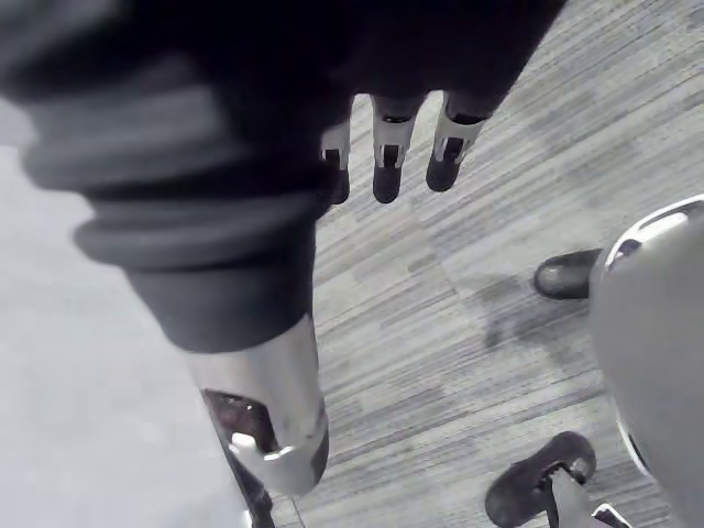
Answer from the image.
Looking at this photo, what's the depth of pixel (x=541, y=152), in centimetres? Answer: It's 54.6 cm away.
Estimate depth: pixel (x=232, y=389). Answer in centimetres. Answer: 6.0 cm from the camera.
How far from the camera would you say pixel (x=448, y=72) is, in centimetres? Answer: 7.4 cm or so.
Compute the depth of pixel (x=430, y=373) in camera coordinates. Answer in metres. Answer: Roughly 0.595 m from the viewpoint.
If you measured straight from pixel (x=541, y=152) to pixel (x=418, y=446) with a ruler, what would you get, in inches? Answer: My estimate is 21.6 in.
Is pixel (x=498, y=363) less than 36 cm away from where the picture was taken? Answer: no
